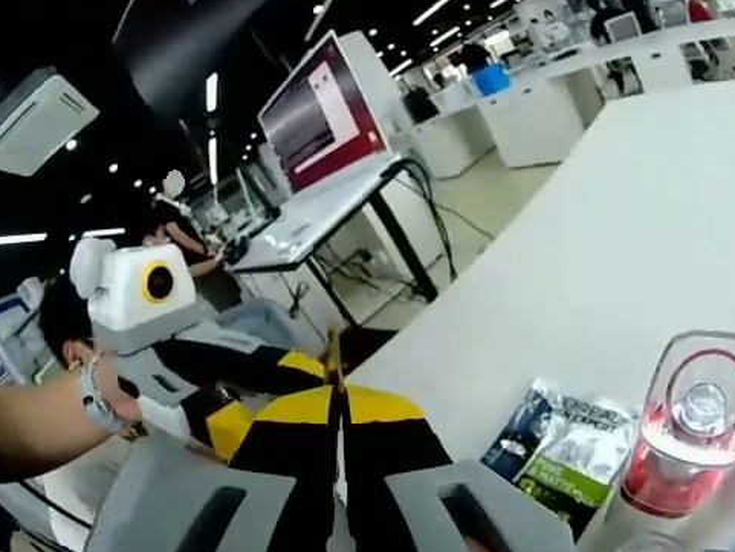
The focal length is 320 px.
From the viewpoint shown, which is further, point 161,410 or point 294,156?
point 294,156

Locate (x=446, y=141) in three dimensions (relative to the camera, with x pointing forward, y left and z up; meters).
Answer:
(3.290, -0.905, 1.467)

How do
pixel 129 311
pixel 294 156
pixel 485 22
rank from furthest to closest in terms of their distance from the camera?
pixel 485 22 → pixel 294 156 → pixel 129 311

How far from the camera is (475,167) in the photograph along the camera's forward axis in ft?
11.215

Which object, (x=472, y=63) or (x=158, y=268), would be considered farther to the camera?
(x=472, y=63)

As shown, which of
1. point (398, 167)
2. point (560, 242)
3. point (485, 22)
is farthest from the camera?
point (485, 22)

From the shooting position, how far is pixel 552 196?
1.620ft

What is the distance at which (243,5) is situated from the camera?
0.375 m

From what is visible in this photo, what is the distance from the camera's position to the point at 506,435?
0.223 meters

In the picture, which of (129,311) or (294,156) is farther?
(294,156)

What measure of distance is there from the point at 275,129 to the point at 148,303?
61.4cm

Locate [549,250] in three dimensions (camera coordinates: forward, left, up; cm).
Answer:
(39.1, -24.9, 3.0)

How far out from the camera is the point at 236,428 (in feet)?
0.428

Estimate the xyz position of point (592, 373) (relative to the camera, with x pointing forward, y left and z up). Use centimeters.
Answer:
(21.8, -19.2, -8.7)

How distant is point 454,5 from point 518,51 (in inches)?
54.34

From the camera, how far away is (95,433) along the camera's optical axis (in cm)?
19.2

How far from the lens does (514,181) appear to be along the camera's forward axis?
253.6 cm

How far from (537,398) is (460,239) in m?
2.133

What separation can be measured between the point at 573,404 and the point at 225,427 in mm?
244

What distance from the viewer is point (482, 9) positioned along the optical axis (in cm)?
399.6

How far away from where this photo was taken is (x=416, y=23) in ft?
13.663

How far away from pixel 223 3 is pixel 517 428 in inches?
28.52

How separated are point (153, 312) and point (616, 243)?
0.468m
